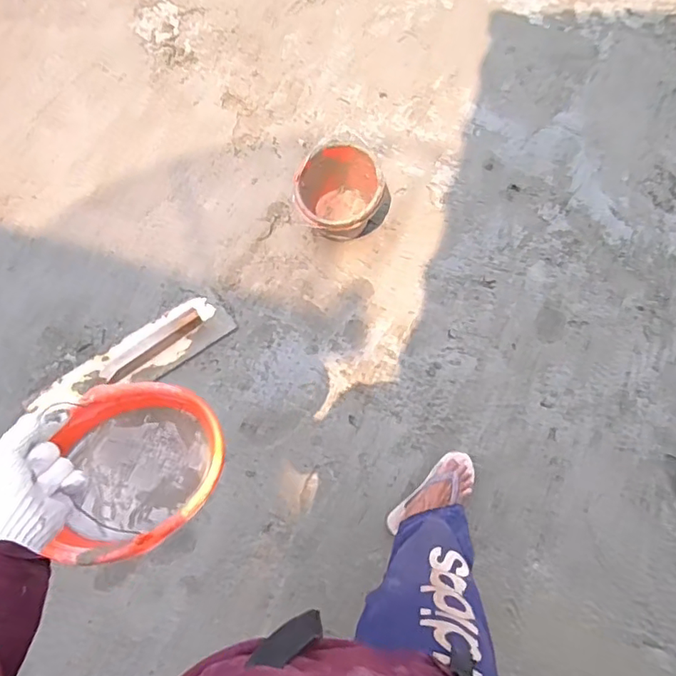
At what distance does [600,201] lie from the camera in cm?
153.8

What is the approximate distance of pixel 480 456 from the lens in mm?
1297

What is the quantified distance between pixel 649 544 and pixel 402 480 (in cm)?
58.3

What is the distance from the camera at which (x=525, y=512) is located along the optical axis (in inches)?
49.15

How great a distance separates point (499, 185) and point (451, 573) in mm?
1214

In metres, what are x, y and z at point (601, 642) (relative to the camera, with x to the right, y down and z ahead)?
(0.588, 0.681, 1.149)

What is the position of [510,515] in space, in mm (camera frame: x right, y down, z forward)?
(417, 429, 1249)

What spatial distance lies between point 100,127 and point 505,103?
4.258 feet

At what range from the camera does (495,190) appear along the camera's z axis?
61.75 inches

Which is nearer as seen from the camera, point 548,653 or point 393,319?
point 548,653

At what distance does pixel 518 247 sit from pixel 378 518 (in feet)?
2.796

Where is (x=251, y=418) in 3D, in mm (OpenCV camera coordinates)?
(-223, 207, 1345)

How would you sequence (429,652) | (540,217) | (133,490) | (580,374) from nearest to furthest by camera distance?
(429,652)
(133,490)
(580,374)
(540,217)

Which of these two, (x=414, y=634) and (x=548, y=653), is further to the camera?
(x=548, y=653)

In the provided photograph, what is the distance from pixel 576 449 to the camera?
1296 mm

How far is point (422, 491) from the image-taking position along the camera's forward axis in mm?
1194

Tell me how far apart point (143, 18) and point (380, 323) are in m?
1.393

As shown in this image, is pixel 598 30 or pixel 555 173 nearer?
pixel 555 173

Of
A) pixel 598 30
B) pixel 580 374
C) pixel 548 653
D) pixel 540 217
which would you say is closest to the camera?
pixel 548 653

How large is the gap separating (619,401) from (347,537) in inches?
30.78

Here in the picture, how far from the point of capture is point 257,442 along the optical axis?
1323 millimetres

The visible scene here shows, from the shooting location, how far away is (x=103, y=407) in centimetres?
71.1

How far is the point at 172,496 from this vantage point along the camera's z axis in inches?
28.26
